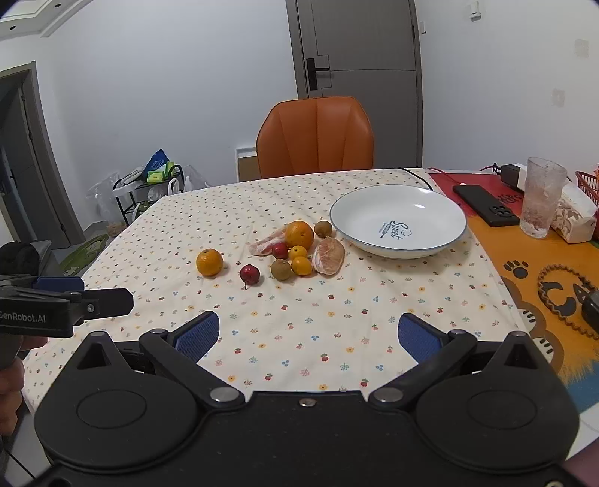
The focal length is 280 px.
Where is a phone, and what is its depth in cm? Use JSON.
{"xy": [491, 210], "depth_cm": 43.4}
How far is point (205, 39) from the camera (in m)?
1.51
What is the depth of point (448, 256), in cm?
35.6
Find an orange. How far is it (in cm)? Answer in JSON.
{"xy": [209, 261], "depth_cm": 37.3}
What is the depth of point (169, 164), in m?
1.95
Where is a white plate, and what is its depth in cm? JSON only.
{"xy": [388, 220], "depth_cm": 44.7}
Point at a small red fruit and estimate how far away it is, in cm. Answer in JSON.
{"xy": [279, 249], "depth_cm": 39.2}
